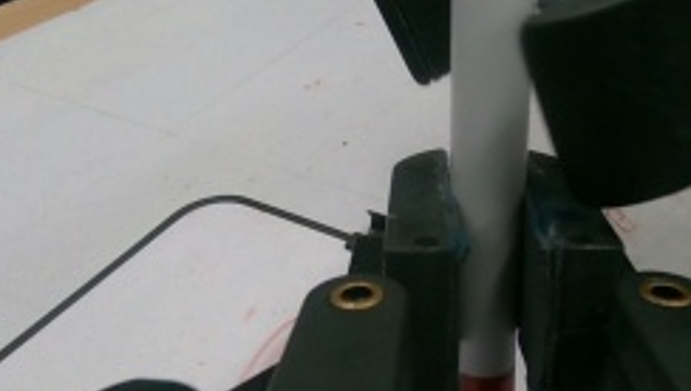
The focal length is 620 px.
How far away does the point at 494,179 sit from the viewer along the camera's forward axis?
0.078 meters

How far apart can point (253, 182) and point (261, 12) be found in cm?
17.0

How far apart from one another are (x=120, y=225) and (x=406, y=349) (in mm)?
197

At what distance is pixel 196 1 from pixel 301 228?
241mm

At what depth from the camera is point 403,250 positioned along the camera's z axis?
75 millimetres

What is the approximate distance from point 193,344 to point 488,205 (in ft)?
0.432

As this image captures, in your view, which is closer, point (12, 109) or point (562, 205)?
point (562, 205)

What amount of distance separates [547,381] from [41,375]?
6.24 inches

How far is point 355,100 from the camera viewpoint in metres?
0.299

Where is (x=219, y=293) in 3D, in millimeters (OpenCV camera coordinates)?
(-39, 31, 203)

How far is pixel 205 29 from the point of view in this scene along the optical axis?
1.238 ft

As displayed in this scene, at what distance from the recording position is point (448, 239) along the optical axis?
7.5cm

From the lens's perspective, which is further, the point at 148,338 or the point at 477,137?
the point at 148,338

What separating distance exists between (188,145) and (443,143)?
11.0 cm

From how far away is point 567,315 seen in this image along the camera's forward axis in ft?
0.237

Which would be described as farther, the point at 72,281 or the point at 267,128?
the point at 267,128

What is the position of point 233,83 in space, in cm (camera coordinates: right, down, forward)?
(-5.3, -5.5, 32.2)

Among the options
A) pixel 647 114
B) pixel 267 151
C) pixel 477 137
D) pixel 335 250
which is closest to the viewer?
pixel 647 114

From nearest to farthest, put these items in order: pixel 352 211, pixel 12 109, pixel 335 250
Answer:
pixel 335 250 < pixel 352 211 < pixel 12 109

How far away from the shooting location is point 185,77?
0.331 m

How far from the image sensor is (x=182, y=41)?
365 mm

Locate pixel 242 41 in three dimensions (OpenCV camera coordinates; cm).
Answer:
(-5.5, -8.4, 36.1)

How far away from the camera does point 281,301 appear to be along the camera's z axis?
19.6cm
